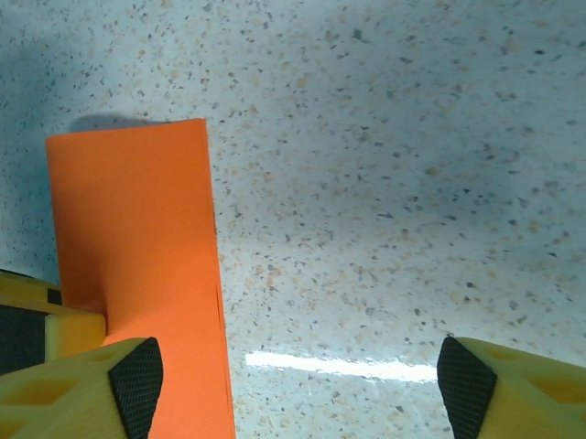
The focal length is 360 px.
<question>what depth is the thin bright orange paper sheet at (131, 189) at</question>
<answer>~18.2 centimetres</answer>
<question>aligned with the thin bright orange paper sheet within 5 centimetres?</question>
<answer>nope</answer>
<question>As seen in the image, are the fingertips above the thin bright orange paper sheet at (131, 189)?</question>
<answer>nope</answer>
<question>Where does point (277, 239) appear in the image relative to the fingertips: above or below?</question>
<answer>above</answer>
